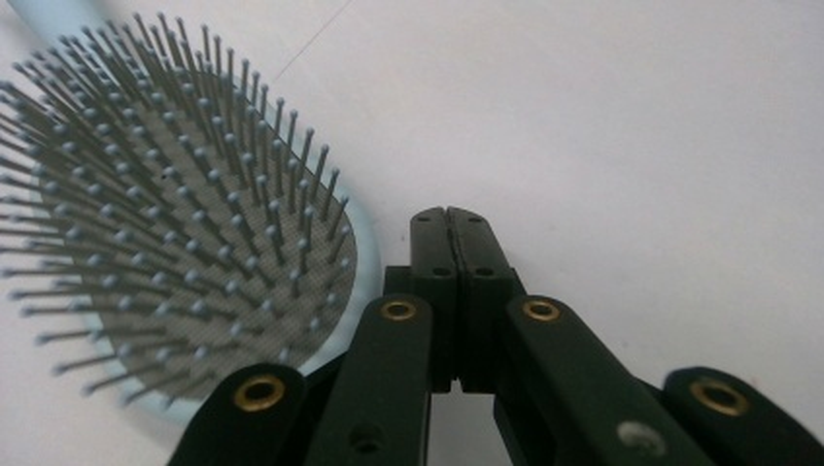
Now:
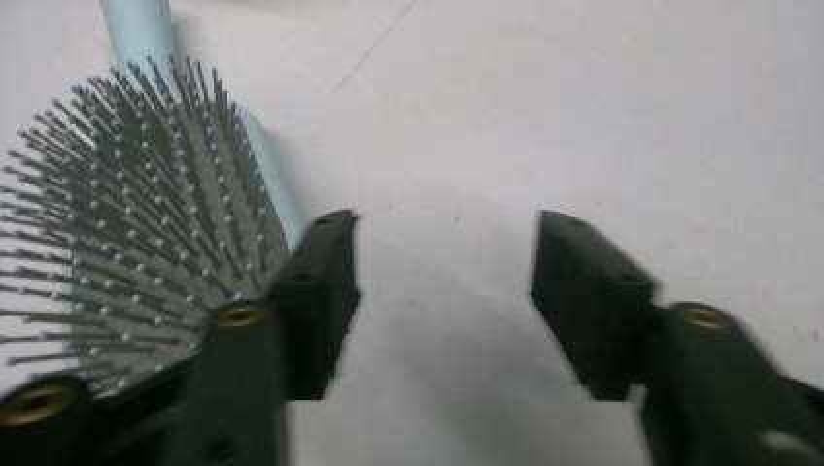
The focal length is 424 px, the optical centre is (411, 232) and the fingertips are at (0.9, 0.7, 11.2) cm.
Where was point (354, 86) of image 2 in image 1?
[298, 74]
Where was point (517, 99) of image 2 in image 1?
[475, 103]
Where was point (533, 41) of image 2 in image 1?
[496, 38]
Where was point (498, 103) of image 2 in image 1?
[454, 106]
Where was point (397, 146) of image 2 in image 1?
[342, 149]
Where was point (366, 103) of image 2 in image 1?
[310, 96]
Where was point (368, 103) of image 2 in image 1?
[312, 96]
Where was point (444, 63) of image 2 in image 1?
[398, 54]
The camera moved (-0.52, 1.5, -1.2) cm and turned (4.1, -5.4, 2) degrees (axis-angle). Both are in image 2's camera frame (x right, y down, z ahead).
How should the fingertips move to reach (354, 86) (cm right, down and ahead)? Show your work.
Match in image 1: (298, 74)
Lens distortion: small
Without the rotation = (298, 74) rotated by (-4.1, 5.4, -2) degrees = (337, 114)
Shift in y = 114 - 86 = 28 px
Pixels from centre = 114 - 232 = -118 px
Depth = (focal length * move down - pixels from centre * move ahead) / shift = (424 * 1.5 - (-118) * (-1.2)) / 28 = (636 - 141.6) / 28 = 494.4 / 28 = 17.7 cm
Right of the camera = (x - centre x) * depth / focal length = (354 - 411) * 17.7 / 424 = -2.4 cm
Down from the camera = (y - centre y) * depth / focal length = (86 - 232) * 17.7 / 424 = -6.1 cm
From the fingertips = (right, down, depth) - fingertips = (-2.4, -6.1, 17.7) - (0.9, 0.7, 11.2) = (-3.3, -6.8, 6.5) cm
Between the fingers? no
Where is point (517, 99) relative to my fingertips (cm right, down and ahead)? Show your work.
Match in image 1: (475, 103)
Lens distortion: small
Without the rotation = (475, 103) rotated by (-4.1, 5.4, -2) degrees = (511, 131)
Shift in y = 131 - 99 = 32 px
Pixels from centre = 131 - 232 = -101 px
Depth = (focal length * move down - pixels from centre * move ahead) / shift = (424 * 1.5 - (-101) * (-1.2)) / 32 = (636 - 121.2) / 32 = 514.8 / 32 = 16.1 cm
Right of the camera = (x - centre x) * depth / focal length = (517 - 411) * 16.1 / 424 = 4.0 cm
Down from the camera = (y - centre y) * depth / focal length = (99 - 232) * 16.1 / 424 = -5.1 cm
From the fingertips = (right, down, depth) - fingertips = (4.0, -5.1, 16.1) - (0.9, 0.7, 11.2) = (3.1, -5.8, 4.9) cm
Between the fingers? no
